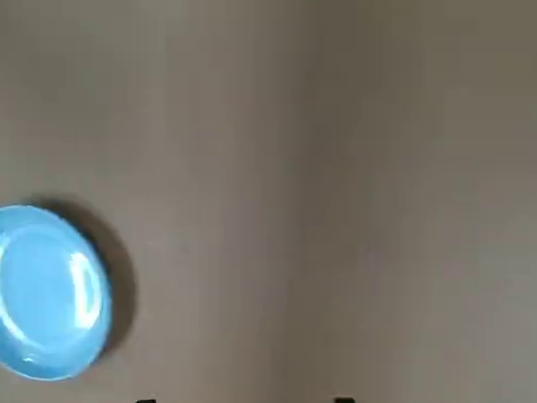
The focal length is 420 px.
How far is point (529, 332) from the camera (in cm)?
37.5
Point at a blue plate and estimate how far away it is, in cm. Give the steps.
Position in the image: (35, 290)
Opposite edges: (34, 208), (34, 378)
Apparent size = 378 - 208 = 170 px
True size ≈ 20.2 cm
Depth = focal length * true size / apparent size = 420 * 20.2 / 170 = 49.9 cm
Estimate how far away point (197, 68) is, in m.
0.402
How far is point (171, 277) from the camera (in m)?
0.452
